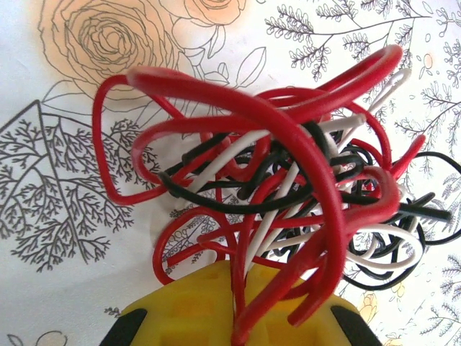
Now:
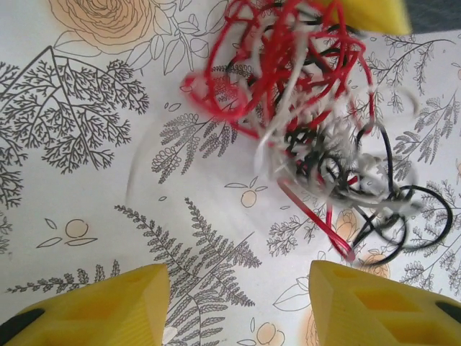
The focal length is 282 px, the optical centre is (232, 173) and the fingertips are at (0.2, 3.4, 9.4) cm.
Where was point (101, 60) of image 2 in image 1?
[105, 120]
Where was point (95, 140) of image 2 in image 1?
[87, 225]
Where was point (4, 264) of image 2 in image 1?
out of view
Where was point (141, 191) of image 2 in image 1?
[141, 287]
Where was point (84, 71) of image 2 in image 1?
[81, 133]
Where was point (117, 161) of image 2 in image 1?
[114, 250]
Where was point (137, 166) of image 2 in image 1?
[139, 256]
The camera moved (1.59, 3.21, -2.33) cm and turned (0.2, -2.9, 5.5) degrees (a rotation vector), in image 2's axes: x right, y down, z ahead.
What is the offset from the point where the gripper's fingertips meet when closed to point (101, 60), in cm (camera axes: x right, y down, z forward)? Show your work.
Same point in image 1: (105, 120)
Lens distortion: small
With the camera's turn undone = (105, 120) rotated by (-0.2, 2.9, -5.5) degrees = (118, 134)
Shift in y = 134 - 60 = 74 px
Pixels from centre = 134 - 173 = -39 px
Depth = (focal length · move down - pixels from centre · move ahead) / shift = (282 · 3.21 - (-39) · (-2.33)) / 74 = (905.22 - 90.87) / 74 = 814.35 / 74 = 11.0 cm
Right of the camera = (x - centre x) · depth / focal length = (101 - 232) · 11.0 / 282 = -5.1 cm
Down from the camera = (y - centre y) · depth / focal length = (60 - 173) · 11.0 / 282 = -4.4 cm
From the fingertips = (right, down, depth) - fingertips = (-5.1, -4.4, 11.0) - (0.2, 3.4, 9.4) = (-5.3, -7.8, 1.6) cm
If I closed now, would that point be between the fingertips? no
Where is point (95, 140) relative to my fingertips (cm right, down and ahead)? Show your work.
Same point in image 1: (87, 225)
Lens distortion: small
With the camera's turn undone = (87, 225) rotated by (-0.2, 2.9, -5.5) degrees = (110, 237)
Shift in y = 237 - 140 = 97 px
Pixels from centre = 237 - 173 = 64 px
Depth = (focal length · move down - pixels from centre · move ahead) / shift = (282 · 3.21 - 64 · (-2.33)) / 97 = (905.22 - (-149.12)) / 97 = 1054.34 / 97 = 10.9 cm
Right of the camera = (x - centre x) · depth / focal length = (95 - 232) · 10.9 / 282 = -5.3 cm
Down from the camera = (y - centre y) · depth / focal length = (140 - 173) · 10.9 / 282 = -1.3 cm
From the fingertips = (right, down, depth) - fingertips = (-5.3, -1.3, 10.9) - (0.2, 3.4, 9.4) = (-5.5, -4.7, 1.5) cm
If I closed now, would that point be between the fingertips? no
